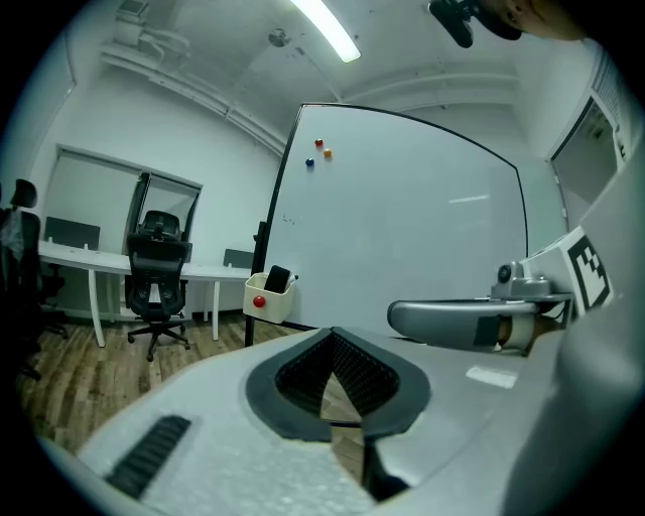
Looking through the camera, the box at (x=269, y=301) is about 36.6cm away.
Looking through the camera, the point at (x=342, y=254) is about 45.8cm away.
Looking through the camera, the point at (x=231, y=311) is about 210.6cm away.
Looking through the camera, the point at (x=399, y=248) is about 44.5cm away.
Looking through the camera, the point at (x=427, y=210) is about 44.1cm away.
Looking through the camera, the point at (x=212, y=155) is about 157.6cm away.
